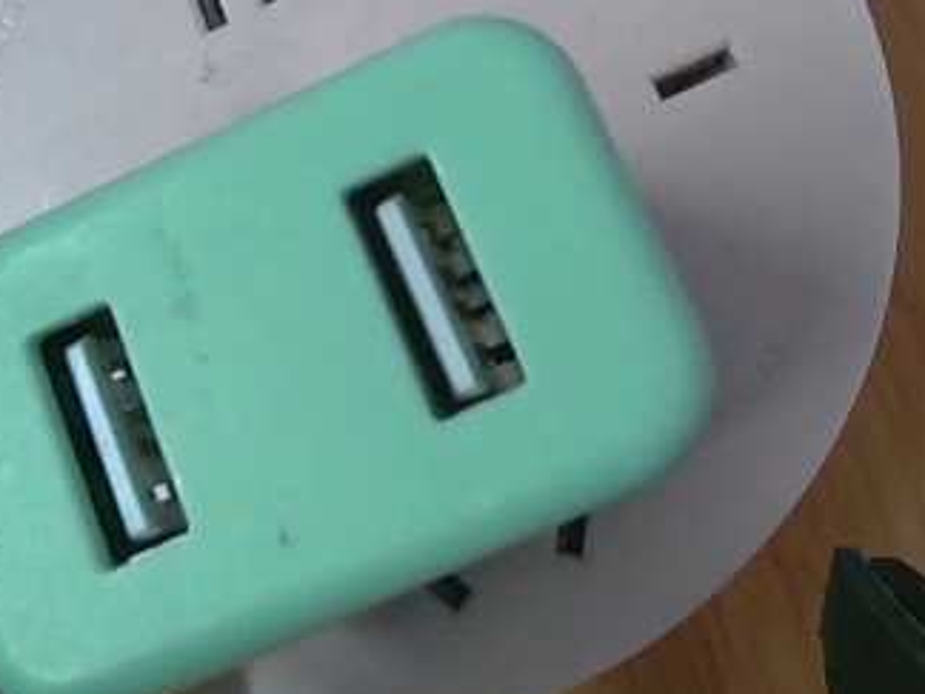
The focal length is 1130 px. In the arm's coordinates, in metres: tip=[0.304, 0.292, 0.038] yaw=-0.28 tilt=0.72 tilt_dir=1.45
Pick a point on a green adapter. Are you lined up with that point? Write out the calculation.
Green adapter: pixel (372, 335)
Going straight down, the gripper lands at: (481, 618)
Offset right in the picture ≈ 0.001 m
Offset up in the picture ≈ 0.017 m
Picture right, in the arm's axes = (cos(yaw), sin(yaw)) = (cos(-0.28), sin(-0.28)) = (0.961, -0.276)
Picture up, in the arm's axes = (-sin(yaw), cos(yaw)) = (0.276, 0.961)
Move = offset right · picture right + offset up · picture up = 0.001 · (0.961, -0.276) + 0.017 · (0.276, 0.961) = (0.006, 0.016) m
New position = tip + move = (0.304, 0.292) + (0.006, 0.016) = (0.310, 0.308) m
Distance to move = √(0.006² + 0.016²) = 0.017 m
Lined up (within 0.02 m)? 0.017 < 0.02, so yes
